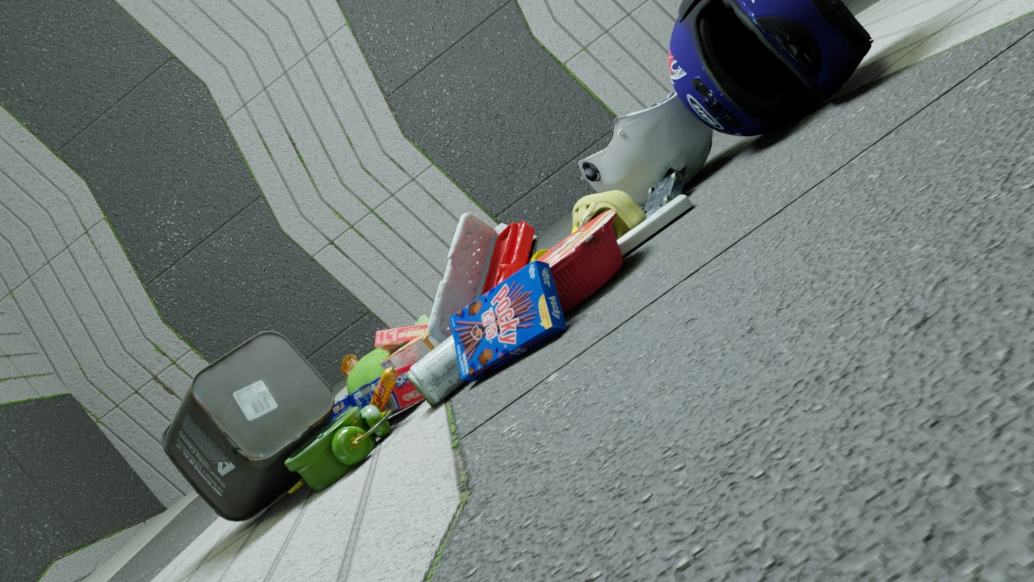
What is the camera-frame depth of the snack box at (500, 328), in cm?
86.3
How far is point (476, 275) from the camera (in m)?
1.00
